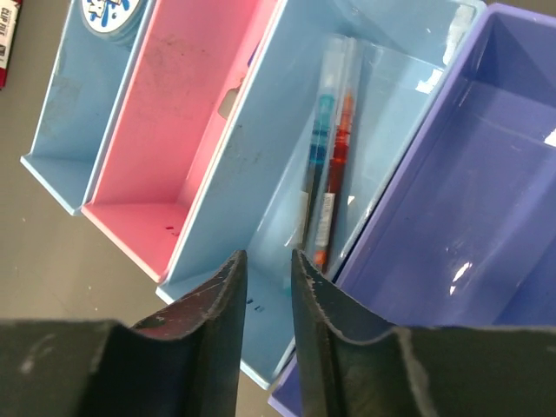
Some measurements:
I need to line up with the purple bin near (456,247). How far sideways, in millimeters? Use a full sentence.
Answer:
Compared with the fingertips, the purple bin near (456,247) sits off to the side by 96mm to the right.
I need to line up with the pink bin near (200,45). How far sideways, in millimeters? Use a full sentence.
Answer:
Compared with the fingertips, the pink bin near (200,45) sits off to the side by 43mm to the left.
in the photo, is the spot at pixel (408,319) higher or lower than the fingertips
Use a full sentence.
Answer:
In the photo, the spot at pixel (408,319) appears lower than the fingertips.
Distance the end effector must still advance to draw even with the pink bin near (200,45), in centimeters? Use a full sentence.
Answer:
Looking down the gripper's axis, the fingertips are behind the pink bin near (200,45) by 13.1cm.
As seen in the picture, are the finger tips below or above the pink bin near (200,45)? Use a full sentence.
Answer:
The finger tips appear below the pink bin near (200,45) in the picture.
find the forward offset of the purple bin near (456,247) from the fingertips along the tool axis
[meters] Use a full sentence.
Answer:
The purple bin near (456,247) lies ahead of the gripper tips, along the gripper axis, by 0.017m.
